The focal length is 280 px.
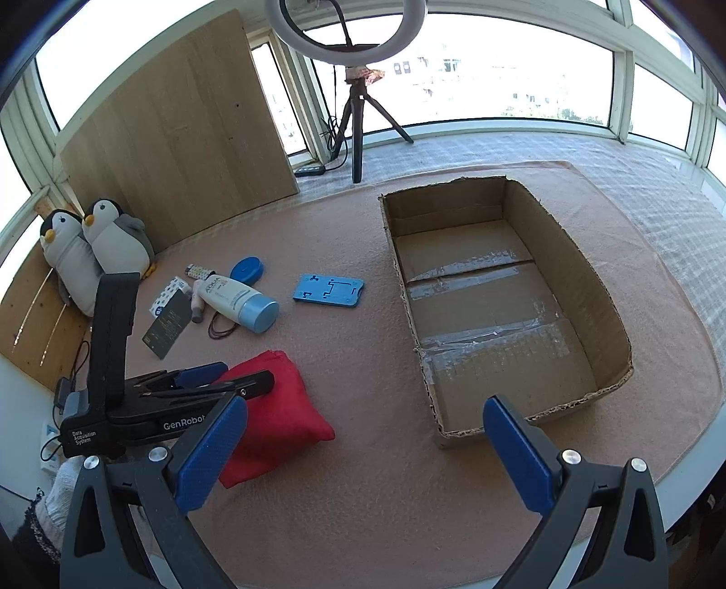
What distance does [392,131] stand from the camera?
52.8 centimetres

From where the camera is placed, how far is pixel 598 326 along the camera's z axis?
179mm

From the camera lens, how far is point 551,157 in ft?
1.34

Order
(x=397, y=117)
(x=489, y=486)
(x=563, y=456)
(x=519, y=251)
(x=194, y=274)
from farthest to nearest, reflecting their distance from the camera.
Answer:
(x=397, y=117), (x=194, y=274), (x=519, y=251), (x=489, y=486), (x=563, y=456)

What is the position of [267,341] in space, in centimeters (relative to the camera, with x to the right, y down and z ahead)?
(-10.6, 2.9, 29.3)

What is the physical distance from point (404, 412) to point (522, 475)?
0.16m

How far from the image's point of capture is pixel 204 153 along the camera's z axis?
1.278ft

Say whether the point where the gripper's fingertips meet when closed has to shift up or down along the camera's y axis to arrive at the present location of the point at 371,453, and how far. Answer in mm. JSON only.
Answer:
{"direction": "down", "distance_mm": 75}

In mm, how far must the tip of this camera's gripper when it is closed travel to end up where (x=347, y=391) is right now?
118

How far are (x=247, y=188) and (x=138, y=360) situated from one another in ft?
1.18

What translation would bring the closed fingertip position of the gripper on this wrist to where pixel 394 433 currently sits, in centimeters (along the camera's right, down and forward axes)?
(2.3, 6.0, 8.2)

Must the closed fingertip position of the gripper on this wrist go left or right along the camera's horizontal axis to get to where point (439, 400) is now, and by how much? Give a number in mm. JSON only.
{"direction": "right", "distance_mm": 60}

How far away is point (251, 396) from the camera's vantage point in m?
0.19

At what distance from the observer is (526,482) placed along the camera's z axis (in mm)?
65

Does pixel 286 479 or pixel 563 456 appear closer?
pixel 563 456

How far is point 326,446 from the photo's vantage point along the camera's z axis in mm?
217

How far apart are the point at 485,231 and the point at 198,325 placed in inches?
15.46

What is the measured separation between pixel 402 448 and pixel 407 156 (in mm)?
502

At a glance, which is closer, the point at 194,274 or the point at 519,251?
the point at 519,251

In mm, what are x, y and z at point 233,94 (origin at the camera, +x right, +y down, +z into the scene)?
(-221, -374, 325)

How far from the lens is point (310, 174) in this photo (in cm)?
50.9

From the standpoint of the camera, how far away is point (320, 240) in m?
0.37

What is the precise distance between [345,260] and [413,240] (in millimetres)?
85

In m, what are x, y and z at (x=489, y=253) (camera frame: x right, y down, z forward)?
(0.141, -0.069, 0.288)

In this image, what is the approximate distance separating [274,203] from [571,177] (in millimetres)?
552

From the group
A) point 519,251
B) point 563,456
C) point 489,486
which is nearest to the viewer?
point 563,456

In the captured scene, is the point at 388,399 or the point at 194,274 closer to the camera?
the point at 388,399
